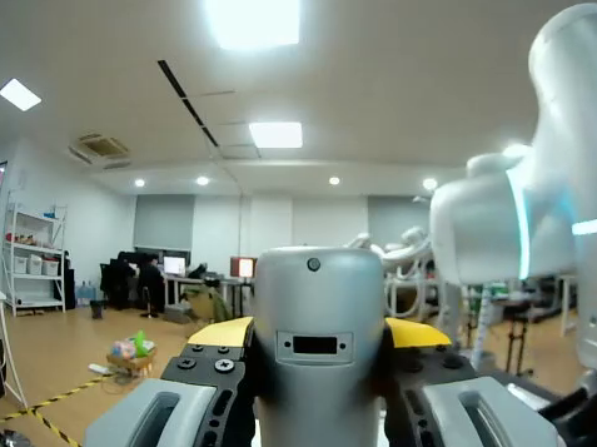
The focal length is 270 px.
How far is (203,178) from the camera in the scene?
14.307ft

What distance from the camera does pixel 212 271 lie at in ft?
15.643

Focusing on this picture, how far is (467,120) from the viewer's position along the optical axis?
7.960 ft

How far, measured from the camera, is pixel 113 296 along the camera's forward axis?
13.371 feet

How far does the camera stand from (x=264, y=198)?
4.931 metres

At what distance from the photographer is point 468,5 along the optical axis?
100.7 centimetres

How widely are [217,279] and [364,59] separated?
394.7cm

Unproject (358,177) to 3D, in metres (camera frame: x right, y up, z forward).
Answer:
(0.982, 0.759, 4.231)

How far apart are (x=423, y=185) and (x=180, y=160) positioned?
13.896ft

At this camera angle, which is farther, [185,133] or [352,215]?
[352,215]

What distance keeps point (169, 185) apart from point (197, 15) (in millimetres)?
3866

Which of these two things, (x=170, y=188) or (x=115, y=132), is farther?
(x=170, y=188)

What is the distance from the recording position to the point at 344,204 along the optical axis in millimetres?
4852

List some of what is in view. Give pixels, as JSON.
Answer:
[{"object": "inspection probe", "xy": [318, 287]}]

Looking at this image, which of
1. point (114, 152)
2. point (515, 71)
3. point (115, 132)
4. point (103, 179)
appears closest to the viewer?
point (515, 71)

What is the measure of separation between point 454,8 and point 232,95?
2.077m

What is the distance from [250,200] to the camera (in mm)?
4953

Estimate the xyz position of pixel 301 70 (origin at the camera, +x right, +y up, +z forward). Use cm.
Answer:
(-0.4, 128.2, 197.3)
